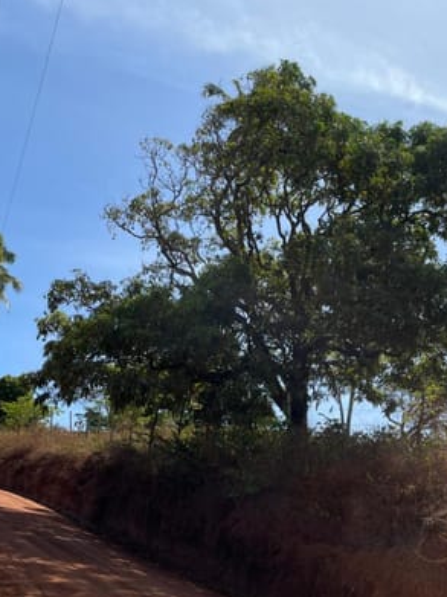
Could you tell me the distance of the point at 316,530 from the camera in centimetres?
1258

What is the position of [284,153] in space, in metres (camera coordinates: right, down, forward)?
(1.43, -3.35, 16.66)

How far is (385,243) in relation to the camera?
14805 mm

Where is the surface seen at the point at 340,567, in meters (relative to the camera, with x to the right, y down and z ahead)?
(1.97, 4.49, 11.36)

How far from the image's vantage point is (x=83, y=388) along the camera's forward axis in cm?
1701

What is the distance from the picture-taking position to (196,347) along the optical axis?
49.8 feet

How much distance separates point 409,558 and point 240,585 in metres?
4.12

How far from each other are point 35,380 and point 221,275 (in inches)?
226

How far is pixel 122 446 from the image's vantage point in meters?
21.8

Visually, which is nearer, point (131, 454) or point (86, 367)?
point (86, 367)

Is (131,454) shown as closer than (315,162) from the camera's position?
No

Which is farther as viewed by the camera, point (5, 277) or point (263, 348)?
point (5, 277)

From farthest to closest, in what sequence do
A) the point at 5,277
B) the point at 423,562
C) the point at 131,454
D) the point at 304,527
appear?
the point at 5,277
the point at 131,454
the point at 304,527
the point at 423,562

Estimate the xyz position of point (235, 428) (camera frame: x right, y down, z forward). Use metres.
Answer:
(0.29, 3.12, 16.69)

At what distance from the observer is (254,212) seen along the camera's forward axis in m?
18.8

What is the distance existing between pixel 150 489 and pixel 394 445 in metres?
7.82

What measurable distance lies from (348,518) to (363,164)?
25.5ft

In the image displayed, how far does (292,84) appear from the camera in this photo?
1700cm

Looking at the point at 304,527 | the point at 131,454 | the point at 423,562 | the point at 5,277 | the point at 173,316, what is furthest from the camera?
the point at 5,277

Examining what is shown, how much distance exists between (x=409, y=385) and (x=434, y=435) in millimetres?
3771

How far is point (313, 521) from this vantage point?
1277 cm

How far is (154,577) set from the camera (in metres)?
12.7

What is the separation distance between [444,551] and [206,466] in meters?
7.48
